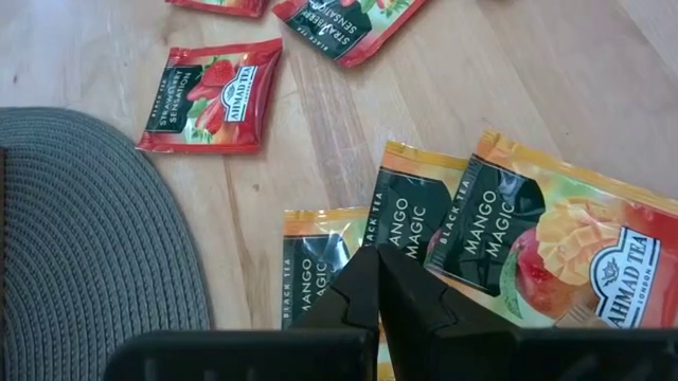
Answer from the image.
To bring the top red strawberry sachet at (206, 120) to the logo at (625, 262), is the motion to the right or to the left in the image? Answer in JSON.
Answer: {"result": "right"}
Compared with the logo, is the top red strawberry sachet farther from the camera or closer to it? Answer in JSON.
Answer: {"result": "farther"}
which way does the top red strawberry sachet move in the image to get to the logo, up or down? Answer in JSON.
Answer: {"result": "down"}
